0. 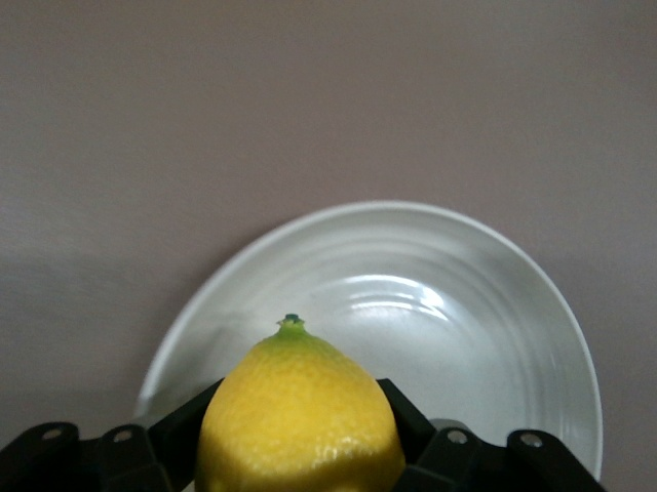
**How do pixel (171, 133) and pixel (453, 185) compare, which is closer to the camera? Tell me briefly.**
I'd say pixel (171, 133).

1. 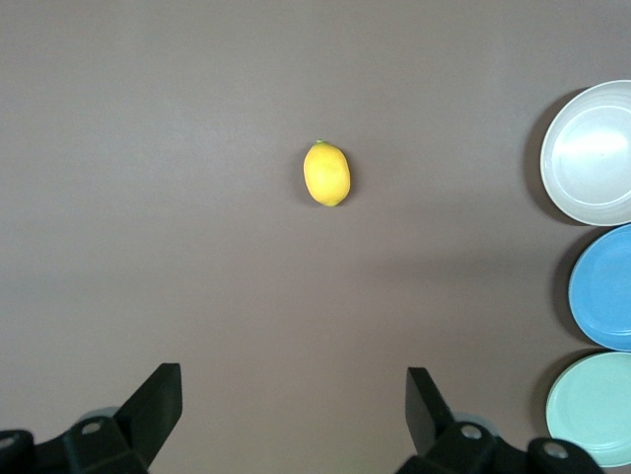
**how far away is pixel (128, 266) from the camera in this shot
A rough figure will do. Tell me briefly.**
I'd say 60cm.

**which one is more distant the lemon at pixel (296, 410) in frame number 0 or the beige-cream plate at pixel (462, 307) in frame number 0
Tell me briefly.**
The beige-cream plate is more distant.

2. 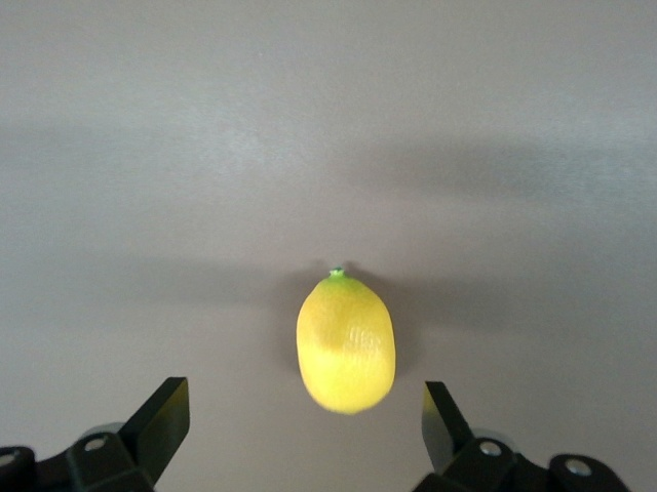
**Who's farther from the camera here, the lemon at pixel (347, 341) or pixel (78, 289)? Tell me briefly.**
Pixel (78, 289) sits farther back.

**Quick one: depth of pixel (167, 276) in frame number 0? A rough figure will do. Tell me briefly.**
The depth is 16cm.

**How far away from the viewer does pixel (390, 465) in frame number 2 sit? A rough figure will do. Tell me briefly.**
Close to 31cm.

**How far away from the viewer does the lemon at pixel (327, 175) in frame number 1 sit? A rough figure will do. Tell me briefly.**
The camera is 51cm from the lemon at pixel (327, 175) in frame number 1.

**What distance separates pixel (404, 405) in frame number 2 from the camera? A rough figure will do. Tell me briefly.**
Pixel (404, 405) in frame number 2 sits about 30cm away.

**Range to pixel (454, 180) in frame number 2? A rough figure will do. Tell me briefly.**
Estimated at 26cm.

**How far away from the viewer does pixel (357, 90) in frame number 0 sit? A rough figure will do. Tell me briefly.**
It's roughly 19cm from the lens.

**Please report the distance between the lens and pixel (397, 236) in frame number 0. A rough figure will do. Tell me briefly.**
Roughly 17cm.

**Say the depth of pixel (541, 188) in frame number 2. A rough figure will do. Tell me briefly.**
Approximately 25cm.

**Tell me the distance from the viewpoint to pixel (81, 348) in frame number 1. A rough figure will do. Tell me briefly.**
Estimated at 63cm.

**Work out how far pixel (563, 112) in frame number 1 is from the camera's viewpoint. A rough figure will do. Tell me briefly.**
52cm or so.

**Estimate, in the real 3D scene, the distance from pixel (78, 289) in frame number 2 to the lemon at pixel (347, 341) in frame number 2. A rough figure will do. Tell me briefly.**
Estimated: 21cm.

